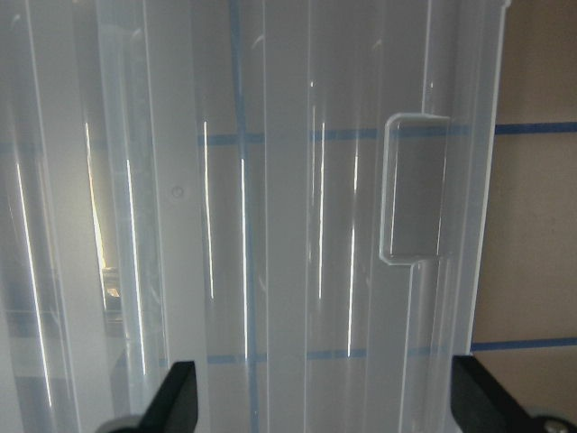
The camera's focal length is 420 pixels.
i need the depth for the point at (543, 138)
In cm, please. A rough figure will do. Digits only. 42
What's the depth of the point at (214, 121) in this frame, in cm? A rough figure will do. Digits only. 40
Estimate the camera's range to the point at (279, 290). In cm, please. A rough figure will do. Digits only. 44
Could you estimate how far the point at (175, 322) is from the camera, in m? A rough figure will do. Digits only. 0.44
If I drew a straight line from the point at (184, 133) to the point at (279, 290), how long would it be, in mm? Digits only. 186
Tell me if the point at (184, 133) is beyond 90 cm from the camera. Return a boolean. False
